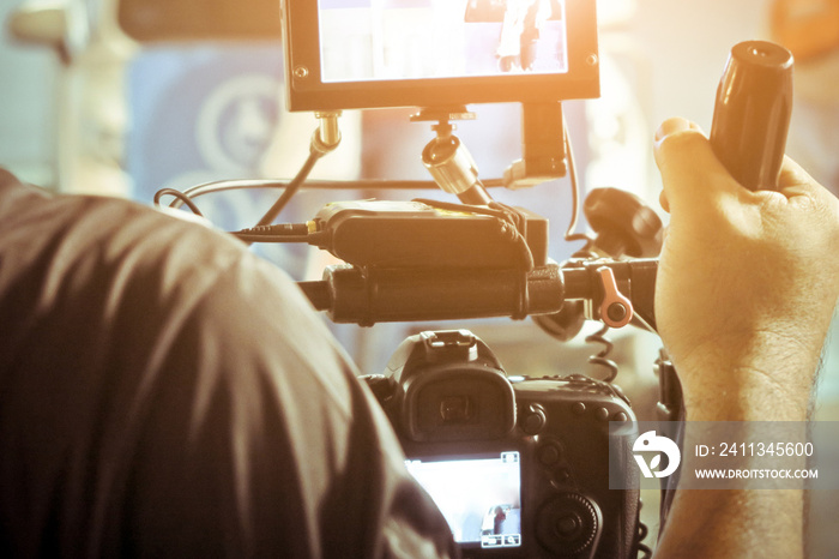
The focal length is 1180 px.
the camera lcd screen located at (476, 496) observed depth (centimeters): 61.0
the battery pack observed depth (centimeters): 57.1
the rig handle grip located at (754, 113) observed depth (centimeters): 55.9
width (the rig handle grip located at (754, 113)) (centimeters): 3.5
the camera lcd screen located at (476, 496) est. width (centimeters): 6.8
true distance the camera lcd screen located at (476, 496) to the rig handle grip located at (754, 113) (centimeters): 23.6
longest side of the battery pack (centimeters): 11.2
